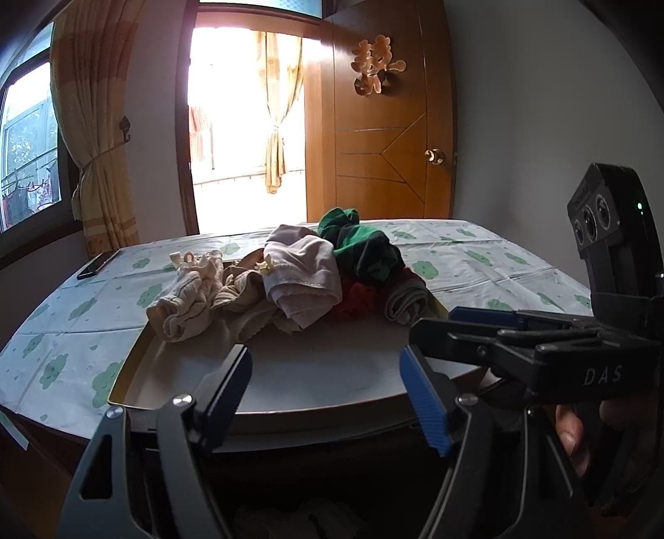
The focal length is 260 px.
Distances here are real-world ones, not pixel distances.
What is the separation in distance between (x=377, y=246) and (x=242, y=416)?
0.614 feet

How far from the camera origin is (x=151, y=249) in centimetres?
52.3

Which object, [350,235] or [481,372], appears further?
[350,235]

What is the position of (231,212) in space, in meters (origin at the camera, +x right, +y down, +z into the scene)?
(-1.063, -0.800, 2.677)

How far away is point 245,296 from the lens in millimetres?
230

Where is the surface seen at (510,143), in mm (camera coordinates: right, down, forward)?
(668, -503, 624)

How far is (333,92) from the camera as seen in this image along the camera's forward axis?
1.08 m

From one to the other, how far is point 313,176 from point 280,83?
75.62 inches

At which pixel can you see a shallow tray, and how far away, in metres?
(137,352), 0.188 metres

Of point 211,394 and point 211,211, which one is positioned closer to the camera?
point 211,394

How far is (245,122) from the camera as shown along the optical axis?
2341 millimetres

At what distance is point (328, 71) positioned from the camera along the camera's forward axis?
1.03 m

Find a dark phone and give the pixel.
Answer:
(97, 265)

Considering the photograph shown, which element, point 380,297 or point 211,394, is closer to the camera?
point 211,394

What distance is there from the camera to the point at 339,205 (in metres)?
1.36

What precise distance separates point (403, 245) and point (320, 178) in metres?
1.12

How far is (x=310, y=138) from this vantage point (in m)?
1.41

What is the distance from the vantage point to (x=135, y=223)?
2.922 feet

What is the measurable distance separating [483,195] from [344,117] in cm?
78.1
